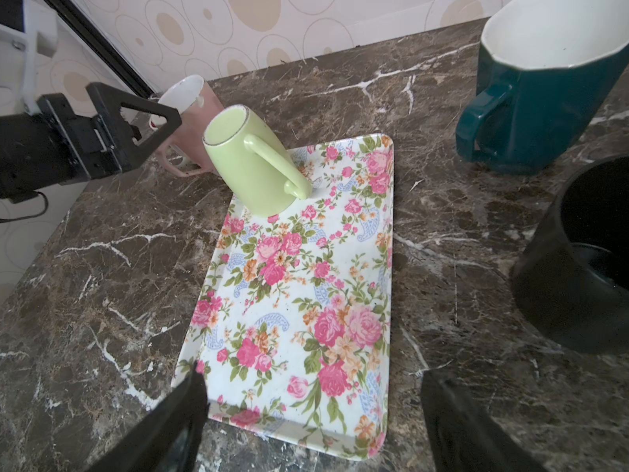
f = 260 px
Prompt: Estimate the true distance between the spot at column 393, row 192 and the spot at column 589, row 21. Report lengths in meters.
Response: 0.173 meters

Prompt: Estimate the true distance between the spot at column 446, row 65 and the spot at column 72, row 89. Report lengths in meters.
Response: 0.789 meters

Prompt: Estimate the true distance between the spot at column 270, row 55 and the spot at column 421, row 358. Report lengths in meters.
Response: 0.581 meters

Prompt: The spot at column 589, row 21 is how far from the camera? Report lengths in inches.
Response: 6.7 inches

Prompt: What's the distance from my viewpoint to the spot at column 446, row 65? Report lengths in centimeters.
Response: 34.6 centimeters

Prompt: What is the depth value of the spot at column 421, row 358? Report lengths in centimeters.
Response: 21.2 centimeters

